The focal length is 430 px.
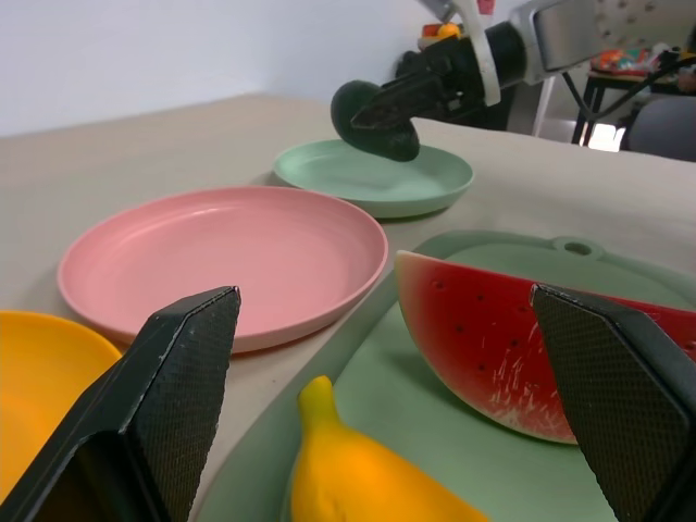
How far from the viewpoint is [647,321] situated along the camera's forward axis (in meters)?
0.073

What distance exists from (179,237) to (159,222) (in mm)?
25

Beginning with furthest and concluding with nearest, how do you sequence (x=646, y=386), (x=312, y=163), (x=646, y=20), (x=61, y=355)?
(x=312, y=163)
(x=646, y=20)
(x=61, y=355)
(x=646, y=386)

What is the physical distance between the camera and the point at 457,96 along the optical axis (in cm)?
31.0

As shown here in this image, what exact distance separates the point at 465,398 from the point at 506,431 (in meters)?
0.024

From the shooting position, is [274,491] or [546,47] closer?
[274,491]

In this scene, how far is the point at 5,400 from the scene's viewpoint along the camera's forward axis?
0.177 m

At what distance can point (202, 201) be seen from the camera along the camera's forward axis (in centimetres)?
34.4

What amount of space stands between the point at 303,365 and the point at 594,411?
148 millimetres

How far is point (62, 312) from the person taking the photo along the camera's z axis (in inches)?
9.66

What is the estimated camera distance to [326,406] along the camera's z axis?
138 millimetres

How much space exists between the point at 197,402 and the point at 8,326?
0.564 ft

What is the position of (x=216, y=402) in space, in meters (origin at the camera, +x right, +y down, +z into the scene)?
(-0.027, 0.029, 0.087)

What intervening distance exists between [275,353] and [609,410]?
16.3cm

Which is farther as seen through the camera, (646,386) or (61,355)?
(61,355)

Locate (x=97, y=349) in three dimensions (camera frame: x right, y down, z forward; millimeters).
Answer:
(-105, 36, 177)

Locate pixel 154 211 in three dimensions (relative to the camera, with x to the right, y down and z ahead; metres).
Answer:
(-0.144, -0.038, 0.317)

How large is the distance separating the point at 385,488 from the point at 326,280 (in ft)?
0.554

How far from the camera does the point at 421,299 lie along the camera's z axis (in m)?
0.174

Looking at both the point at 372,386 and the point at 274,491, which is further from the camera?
the point at 372,386

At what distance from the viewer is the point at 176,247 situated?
11.68 inches

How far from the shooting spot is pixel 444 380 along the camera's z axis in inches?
6.80

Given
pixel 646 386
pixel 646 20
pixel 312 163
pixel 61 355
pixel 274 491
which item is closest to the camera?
pixel 646 386
